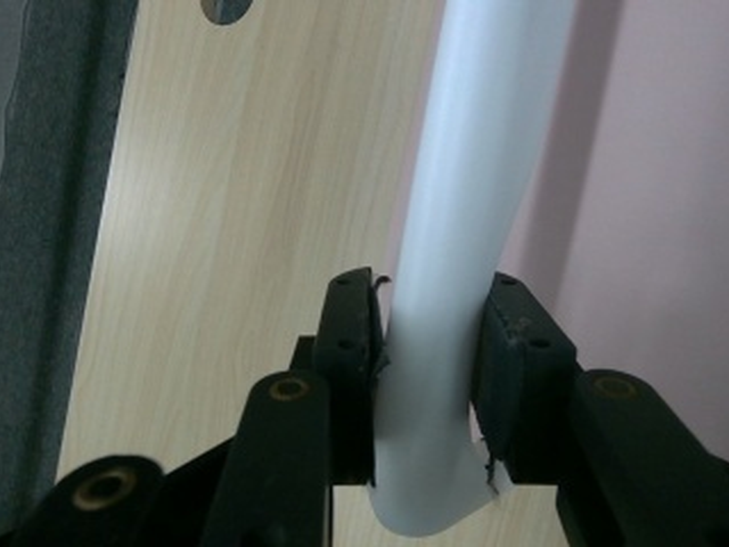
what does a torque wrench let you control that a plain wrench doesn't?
How tightly a fastener is turned
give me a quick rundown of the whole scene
Two black gripper fingers are closed around a long, smooth white object that looks like a tube or rolled sheet. Under it is a light wood-grain board, with a pale pink surface on the right and dark grey material on the left. The finger pads look worn, with ragged bits at their edges.
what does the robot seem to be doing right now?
Gripping a smooth white, tube-like object
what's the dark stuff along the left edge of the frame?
Dark grey, fabric-like surface
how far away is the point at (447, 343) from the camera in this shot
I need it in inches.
3.7 inches
